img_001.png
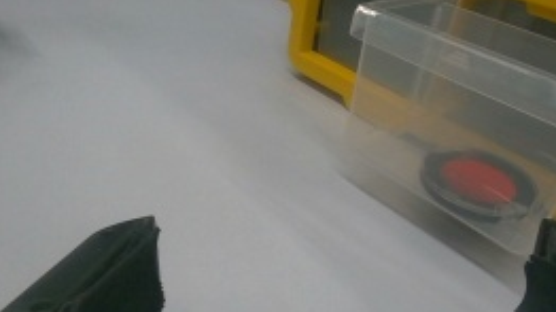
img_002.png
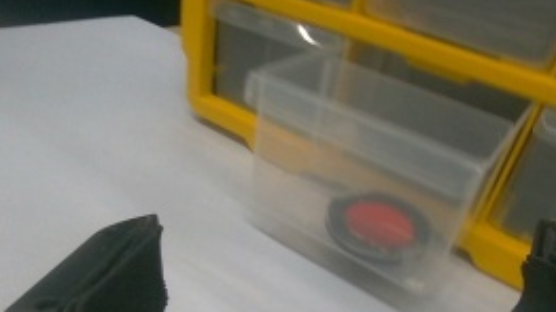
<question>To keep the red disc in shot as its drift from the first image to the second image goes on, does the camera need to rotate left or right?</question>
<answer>left</answer>
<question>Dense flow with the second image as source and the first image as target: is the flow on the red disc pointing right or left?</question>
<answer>right</answer>
